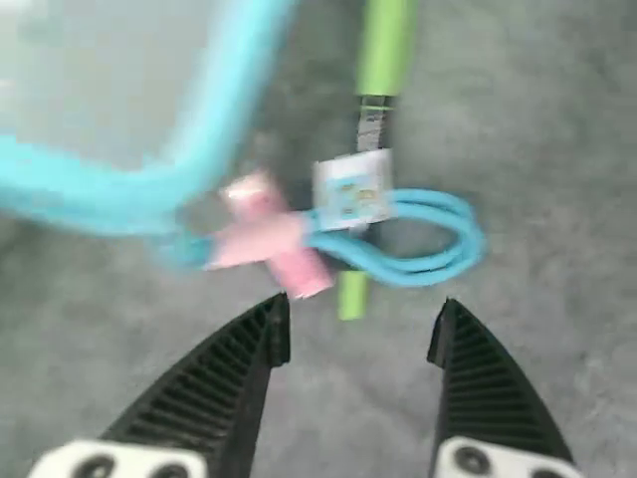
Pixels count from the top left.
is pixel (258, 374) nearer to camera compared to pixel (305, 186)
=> Yes
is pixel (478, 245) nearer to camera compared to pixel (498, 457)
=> No
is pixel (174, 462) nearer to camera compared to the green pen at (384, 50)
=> Yes
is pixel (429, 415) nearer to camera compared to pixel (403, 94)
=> No
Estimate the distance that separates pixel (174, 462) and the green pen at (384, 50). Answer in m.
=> 0.162 m
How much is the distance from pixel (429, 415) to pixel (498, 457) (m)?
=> 0.168 m
